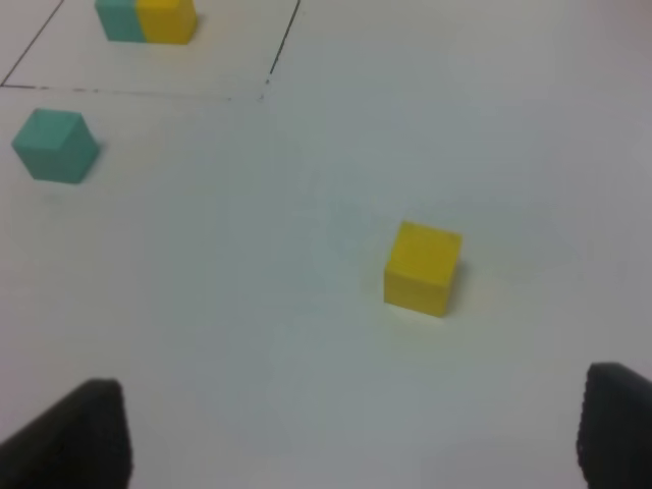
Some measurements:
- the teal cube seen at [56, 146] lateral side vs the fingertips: left
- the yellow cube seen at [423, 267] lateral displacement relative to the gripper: right: 6.2 centimeters
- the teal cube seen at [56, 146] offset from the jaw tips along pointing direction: 35.4 centimeters
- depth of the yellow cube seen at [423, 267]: 37.2 centimeters
